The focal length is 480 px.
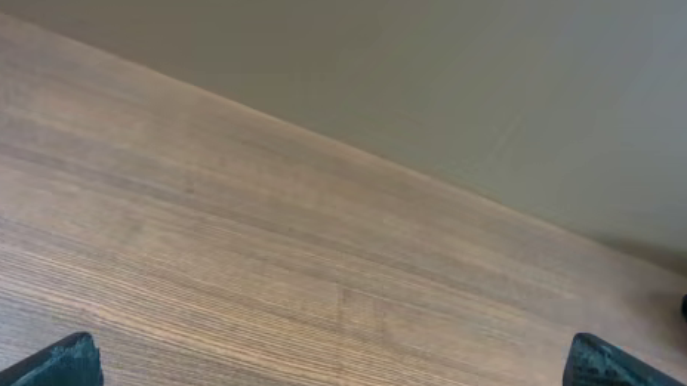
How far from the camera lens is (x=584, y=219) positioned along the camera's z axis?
2.270 ft

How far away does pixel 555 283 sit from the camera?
548 mm

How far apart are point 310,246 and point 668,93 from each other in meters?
0.490

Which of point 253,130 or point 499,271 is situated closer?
point 499,271

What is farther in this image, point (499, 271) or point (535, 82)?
point (535, 82)

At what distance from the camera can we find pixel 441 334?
39.2 centimetres

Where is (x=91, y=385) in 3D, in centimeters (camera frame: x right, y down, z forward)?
(-4.9, 3.7, 9.2)

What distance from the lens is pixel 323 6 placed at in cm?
53.7

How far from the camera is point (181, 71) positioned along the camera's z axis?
58.0 centimetres

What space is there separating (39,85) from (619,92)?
0.644 meters

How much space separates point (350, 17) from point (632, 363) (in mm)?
519

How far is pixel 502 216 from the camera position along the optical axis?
640mm

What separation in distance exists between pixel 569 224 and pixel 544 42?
27.8cm

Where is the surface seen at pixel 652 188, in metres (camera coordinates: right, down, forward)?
(0.426, -0.006, 0.663)

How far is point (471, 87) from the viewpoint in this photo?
58.8 cm

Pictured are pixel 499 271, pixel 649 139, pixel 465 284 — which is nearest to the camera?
pixel 465 284

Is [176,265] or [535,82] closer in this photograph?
[176,265]

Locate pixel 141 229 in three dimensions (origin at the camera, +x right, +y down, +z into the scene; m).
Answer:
(-0.148, 0.027, 0.350)

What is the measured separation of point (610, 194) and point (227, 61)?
0.544 metres

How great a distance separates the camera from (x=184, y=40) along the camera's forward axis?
56.0 centimetres

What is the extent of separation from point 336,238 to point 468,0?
30.7 centimetres

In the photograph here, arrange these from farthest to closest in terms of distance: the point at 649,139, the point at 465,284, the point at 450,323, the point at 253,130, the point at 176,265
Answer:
1. the point at 649,139
2. the point at 253,130
3. the point at 465,284
4. the point at 450,323
5. the point at 176,265

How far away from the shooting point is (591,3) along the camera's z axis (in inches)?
20.84
